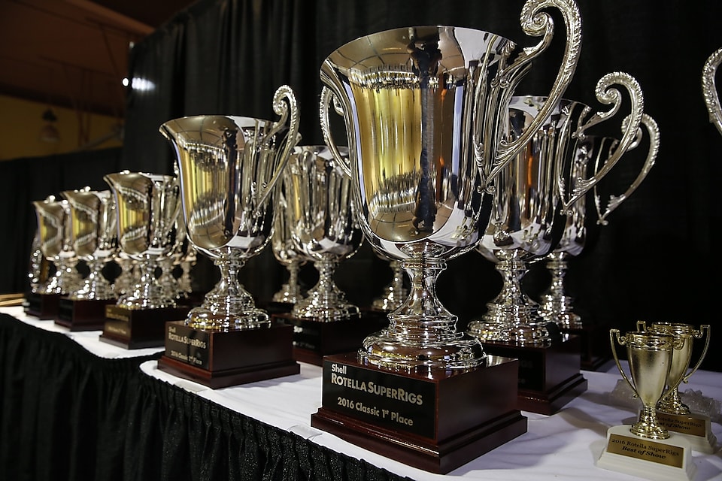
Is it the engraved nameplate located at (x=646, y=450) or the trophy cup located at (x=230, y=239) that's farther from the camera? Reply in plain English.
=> The farther one is the trophy cup.
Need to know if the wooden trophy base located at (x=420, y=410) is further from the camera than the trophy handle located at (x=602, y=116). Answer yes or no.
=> no
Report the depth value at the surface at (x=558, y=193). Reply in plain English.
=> Around 1.003 m.
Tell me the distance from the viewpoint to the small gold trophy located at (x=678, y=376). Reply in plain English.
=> The small gold trophy located at (x=678, y=376) sits about 0.779 m away.
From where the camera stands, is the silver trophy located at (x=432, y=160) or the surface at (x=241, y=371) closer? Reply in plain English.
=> The closer one is the silver trophy located at (x=432, y=160).
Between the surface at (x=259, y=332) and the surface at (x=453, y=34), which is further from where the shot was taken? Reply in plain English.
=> That's the surface at (x=259, y=332).
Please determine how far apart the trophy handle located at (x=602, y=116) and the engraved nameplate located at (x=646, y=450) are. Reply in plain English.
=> Straight line: 0.474 m.
